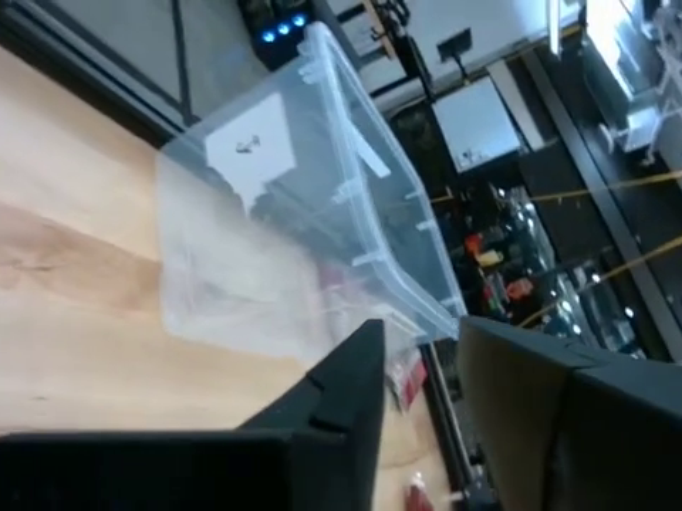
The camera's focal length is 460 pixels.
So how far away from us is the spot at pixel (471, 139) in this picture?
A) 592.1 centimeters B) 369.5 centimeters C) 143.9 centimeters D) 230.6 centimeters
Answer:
B
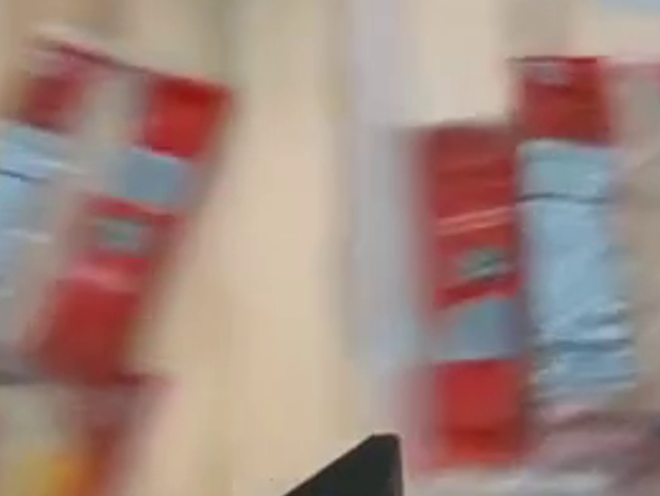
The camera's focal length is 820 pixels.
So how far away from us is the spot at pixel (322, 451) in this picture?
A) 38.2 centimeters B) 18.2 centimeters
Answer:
A
